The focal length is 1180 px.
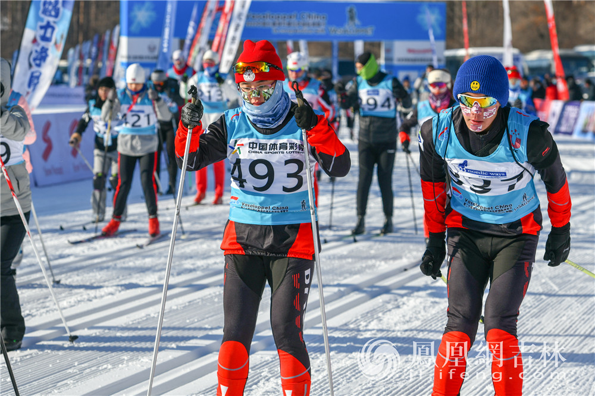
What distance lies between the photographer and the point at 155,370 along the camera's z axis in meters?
7.49

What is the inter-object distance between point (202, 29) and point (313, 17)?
18616mm

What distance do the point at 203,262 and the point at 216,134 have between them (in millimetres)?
6637

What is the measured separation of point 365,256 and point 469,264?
281 inches

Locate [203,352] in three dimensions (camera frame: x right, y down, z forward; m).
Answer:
(-0.63, 1.05, 8.02)

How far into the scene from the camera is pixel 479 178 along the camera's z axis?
5.67 metres

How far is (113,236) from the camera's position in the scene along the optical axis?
47.9 ft

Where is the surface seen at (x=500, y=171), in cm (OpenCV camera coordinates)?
(96, -12, 558)

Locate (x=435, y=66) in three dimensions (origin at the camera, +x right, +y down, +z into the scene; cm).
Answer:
(493, -467, 4219)

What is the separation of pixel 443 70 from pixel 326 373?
245 inches

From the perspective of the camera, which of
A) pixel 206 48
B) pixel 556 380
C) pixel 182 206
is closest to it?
pixel 556 380

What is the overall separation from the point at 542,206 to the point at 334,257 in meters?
5.69

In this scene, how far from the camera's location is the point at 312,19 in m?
50.4

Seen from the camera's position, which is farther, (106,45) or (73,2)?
(106,45)

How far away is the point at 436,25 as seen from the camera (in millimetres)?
51156

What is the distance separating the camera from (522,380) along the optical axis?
5.35 meters

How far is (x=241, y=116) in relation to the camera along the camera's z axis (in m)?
5.86

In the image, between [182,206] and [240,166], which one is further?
[182,206]

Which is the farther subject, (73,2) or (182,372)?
(73,2)

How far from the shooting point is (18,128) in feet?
26.1

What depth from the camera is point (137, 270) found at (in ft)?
38.9

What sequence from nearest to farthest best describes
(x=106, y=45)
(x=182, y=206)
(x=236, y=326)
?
(x=236, y=326) < (x=182, y=206) < (x=106, y=45)

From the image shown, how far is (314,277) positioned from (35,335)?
348 cm
